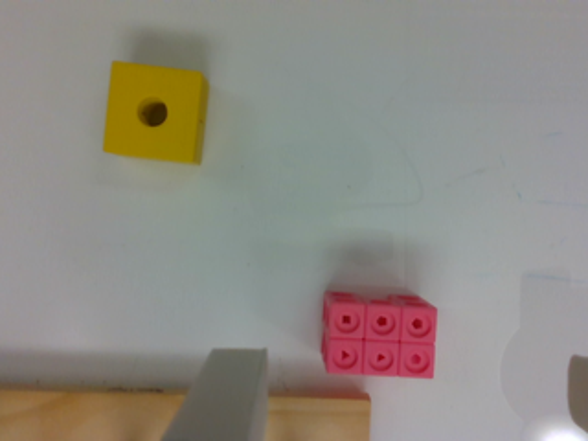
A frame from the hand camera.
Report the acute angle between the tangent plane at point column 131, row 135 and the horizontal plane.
2°

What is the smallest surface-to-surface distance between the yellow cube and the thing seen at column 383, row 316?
12.3 centimeters

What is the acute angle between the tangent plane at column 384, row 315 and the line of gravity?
79°

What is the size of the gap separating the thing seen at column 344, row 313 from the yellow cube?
10.5 centimeters

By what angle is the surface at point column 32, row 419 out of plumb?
88°

